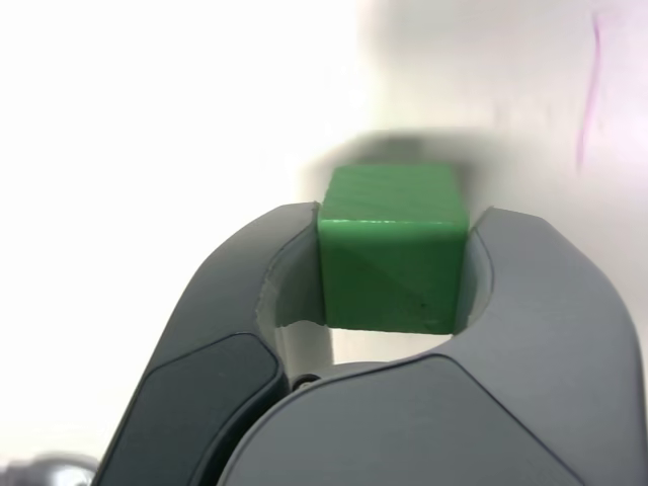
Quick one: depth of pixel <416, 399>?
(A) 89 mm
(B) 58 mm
B
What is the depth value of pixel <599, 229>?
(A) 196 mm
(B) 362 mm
A
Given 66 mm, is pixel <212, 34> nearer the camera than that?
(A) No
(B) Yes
A
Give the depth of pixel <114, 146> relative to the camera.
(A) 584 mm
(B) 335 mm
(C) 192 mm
C
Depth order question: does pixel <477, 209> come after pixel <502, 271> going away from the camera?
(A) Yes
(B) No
A
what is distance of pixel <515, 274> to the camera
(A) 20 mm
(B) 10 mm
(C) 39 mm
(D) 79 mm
D
